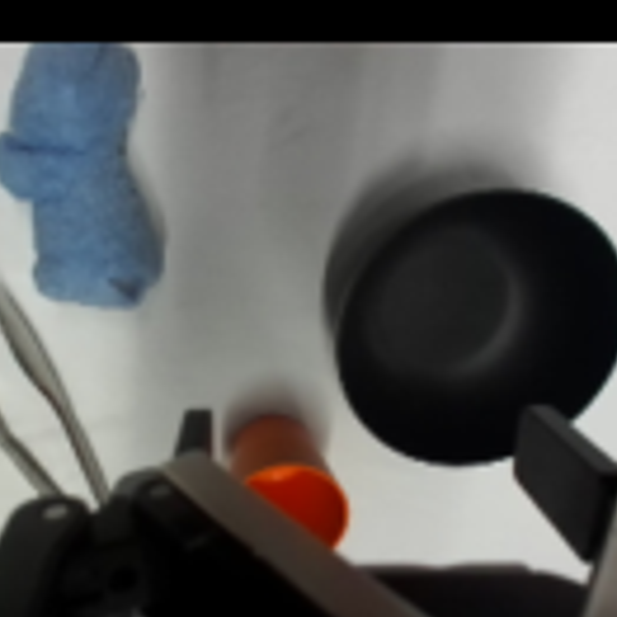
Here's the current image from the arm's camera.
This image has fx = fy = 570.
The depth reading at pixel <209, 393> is 39.4 cm.
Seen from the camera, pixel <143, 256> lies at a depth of 30.1 cm.
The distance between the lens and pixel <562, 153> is 38.6 cm.
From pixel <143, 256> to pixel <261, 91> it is 12.4 cm.
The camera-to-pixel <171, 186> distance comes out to 34.9 cm.
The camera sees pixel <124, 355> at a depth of 37.5 cm.
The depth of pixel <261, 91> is 34.3 cm.
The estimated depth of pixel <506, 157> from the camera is 38.0 cm.
